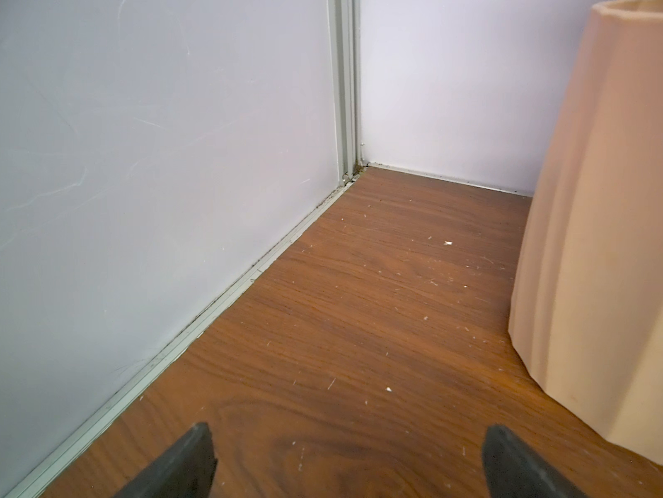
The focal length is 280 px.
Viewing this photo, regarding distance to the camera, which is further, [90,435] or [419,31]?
[419,31]

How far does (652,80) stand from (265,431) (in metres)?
0.245

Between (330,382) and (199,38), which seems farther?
(199,38)

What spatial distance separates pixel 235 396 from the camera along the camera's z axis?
0.204 metres

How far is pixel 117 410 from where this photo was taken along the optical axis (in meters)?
0.223

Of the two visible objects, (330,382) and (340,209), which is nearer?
(330,382)

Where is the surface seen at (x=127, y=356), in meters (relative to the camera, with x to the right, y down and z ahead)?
(-0.180, 0.090, 0.252)

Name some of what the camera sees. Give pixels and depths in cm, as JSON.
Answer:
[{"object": "ribbed peach flowerpot", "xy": [636, 216], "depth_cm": 11.0}]

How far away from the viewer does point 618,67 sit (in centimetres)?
10.3

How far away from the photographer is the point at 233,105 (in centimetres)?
29.3

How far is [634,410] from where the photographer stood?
134 millimetres

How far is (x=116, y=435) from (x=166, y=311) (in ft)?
0.337

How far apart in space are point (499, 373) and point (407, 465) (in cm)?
9.4

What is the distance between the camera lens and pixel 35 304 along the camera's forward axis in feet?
0.634

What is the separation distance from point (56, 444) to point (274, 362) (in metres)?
0.178

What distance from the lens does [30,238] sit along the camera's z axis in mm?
185

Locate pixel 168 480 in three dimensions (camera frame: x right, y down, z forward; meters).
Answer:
(-0.039, 0.051, 0.065)

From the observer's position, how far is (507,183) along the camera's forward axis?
15.99 inches
